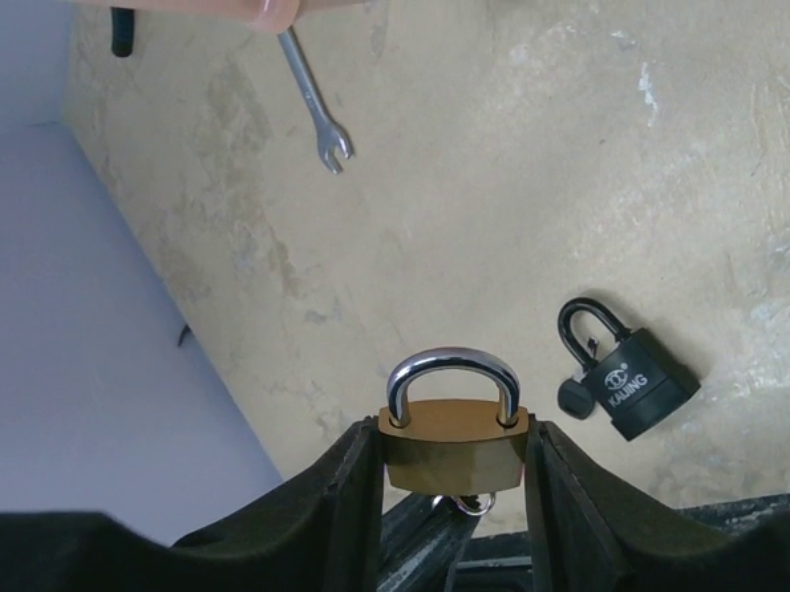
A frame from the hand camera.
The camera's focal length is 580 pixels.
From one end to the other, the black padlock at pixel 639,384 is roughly 9 cm.
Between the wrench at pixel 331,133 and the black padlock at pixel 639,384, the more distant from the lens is the wrench.
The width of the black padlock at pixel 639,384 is 5 cm.
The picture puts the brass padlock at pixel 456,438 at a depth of 16 cm.
